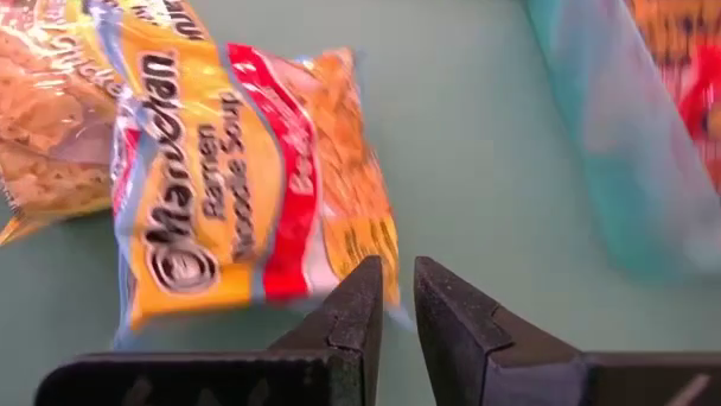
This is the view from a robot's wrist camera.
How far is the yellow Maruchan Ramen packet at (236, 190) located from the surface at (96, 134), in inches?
2.5 in
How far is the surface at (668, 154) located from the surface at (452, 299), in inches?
6.7 in
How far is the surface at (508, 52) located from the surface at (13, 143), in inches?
11.0 in
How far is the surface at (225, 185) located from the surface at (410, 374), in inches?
4.6 in
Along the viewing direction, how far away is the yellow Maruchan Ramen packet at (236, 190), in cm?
14.0 cm
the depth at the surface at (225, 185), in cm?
13.8 cm
